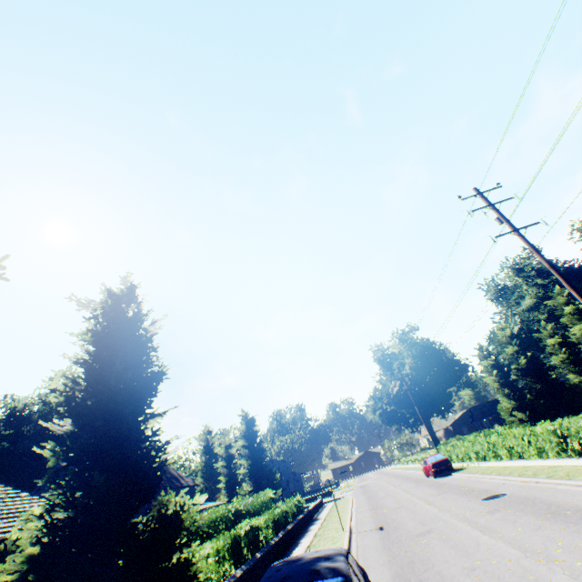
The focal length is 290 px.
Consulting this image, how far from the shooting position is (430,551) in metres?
8.76

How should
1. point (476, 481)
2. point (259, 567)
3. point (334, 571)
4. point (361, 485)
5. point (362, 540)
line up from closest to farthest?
point (334, 571) → point (259, 567) → point (362, 540) → point (476, 481) → point (361, 485)

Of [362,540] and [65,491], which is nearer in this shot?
[65,491]

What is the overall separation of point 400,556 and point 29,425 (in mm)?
58092

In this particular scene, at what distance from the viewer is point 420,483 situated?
82.9 feet

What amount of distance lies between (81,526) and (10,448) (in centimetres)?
4434

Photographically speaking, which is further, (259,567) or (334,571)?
(259,567)

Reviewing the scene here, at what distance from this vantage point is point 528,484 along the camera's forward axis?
13.0 meters

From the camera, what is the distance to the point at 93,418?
8492 millimetres

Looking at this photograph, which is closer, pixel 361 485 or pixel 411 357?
pixel 361 485

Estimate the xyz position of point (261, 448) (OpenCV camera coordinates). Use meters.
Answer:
(-4.85, 25.89, 47.75)

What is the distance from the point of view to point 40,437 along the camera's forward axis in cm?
3991

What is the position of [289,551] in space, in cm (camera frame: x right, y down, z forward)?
(-7, 1300, 1452)

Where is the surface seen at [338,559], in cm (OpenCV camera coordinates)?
(71, 400, 433)

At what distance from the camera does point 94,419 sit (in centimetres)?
794

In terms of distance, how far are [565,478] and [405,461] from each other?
6133 cm

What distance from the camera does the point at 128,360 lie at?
9625mm

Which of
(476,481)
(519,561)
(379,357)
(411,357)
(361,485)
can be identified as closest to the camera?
(519,561)

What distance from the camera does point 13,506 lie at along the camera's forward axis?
8266mm

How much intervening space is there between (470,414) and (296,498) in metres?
44.0

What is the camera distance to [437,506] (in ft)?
47.4

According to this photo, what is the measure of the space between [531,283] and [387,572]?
5836 centimetres

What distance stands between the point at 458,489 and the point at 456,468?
38.6 feet
